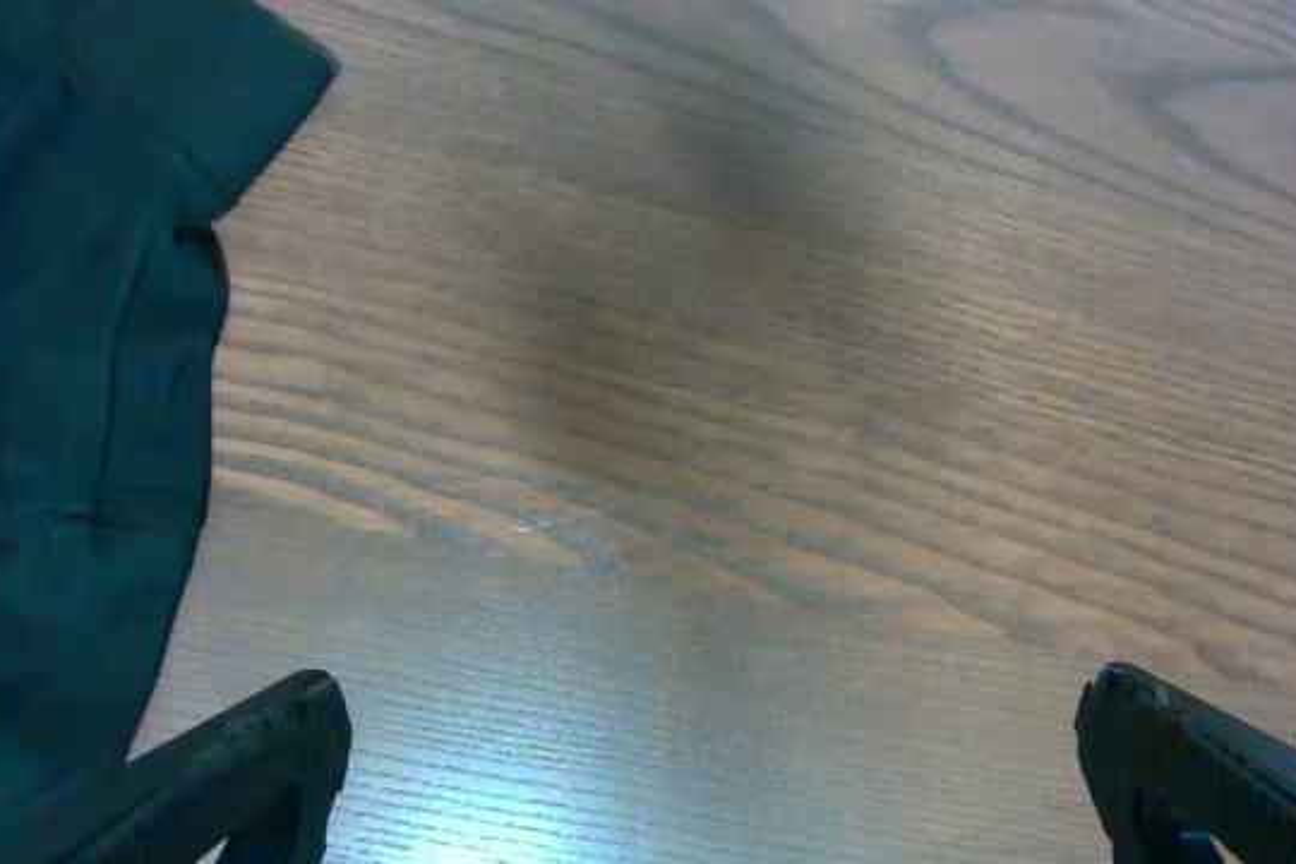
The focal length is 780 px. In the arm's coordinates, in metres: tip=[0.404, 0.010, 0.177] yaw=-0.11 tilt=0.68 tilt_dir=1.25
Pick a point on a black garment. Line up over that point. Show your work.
Black garment: pixel (126, 104)
Spot straight below the gripper: (624, 635)
Error right in the image ≈ -0.189 m
Error up in the image ≈ 0.187 m
Image right, in the arm's axes = (cos(yaw), sin(yaw)) = (cos(-0.11), sin(-0.11)) = (0.994, -0.110)
Image up, in the arm's axes = (-sin(yaw), cos(yaw)) = (0.110, 0.994)
Move = error right × image right + error up × image up = -0.189 × (0.994, -0.110) + 0.187 × (0.110, 0.994) = (-0.167, 0.207) m
Target = tip + move = (0.404, 0.010) + (-0.167, 0.207) = (0.237, 0.217) m
Length of the move = √((-0.167)² + 0.207²) = 0.266 m
Lined up to begin with (within 0.02 m)? 0.266 ≥ 0.02, so no
